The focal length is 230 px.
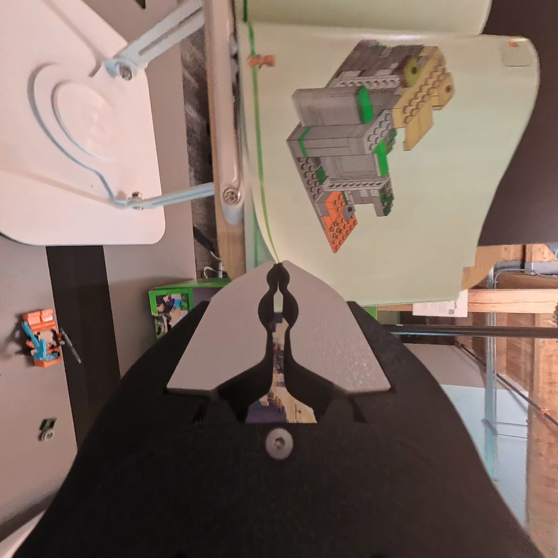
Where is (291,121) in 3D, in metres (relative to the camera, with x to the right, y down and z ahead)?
(0.008, -0.098, 0.145)

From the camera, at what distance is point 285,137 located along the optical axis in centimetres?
14.6

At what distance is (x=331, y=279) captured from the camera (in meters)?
0.177

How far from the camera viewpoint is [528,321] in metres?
3.379

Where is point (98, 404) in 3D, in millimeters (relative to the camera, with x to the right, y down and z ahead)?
(-180, 125, 233)

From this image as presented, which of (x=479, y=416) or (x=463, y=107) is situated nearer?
(x=463, y=107)

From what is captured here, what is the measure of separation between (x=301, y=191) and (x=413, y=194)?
83 mm

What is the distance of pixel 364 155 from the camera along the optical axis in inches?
6.18

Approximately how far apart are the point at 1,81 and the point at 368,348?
0.299m

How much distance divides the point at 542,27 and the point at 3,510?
21.36 inches

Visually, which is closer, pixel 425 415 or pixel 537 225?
pixel 425 415

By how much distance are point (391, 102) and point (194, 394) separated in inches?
7.67

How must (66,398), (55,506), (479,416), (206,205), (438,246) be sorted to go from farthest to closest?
(479,416)
(206,205)
(66,398)
(438,246)
(55,506)

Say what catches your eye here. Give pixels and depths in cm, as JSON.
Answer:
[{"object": "pale wooden board", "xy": [227, 241], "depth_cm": 17.0}]

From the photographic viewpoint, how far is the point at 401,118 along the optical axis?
154 mm

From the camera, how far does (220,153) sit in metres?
0.146

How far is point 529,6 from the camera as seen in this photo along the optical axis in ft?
0.586

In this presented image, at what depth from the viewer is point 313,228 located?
0.540 ft
